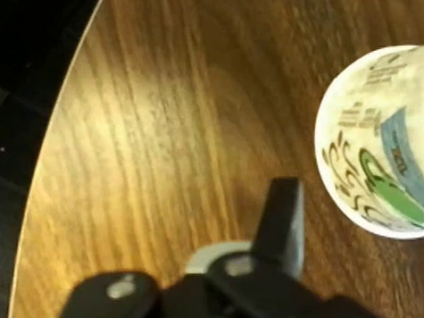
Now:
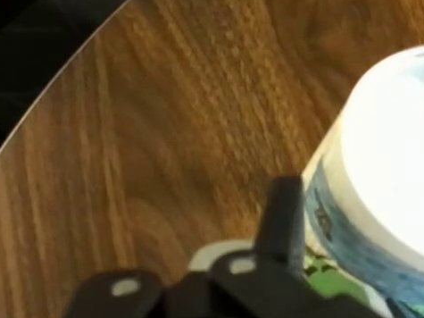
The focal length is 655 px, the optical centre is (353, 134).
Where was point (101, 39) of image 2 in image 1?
out of view
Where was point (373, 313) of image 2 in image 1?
on the gripper
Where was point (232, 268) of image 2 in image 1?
on the gripper
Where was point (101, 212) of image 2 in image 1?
[186, 77]
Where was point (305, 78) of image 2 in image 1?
out of view
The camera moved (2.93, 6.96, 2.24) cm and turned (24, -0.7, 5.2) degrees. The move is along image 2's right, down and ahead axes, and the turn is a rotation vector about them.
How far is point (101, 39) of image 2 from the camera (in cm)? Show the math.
In image 1: out of view, so can't triangulate
Depth ≈ 27.9 cm
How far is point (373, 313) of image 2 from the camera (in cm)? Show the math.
In image 1: it moves with the camera, so can't triangulate
Depth ≈ 9.4 cm
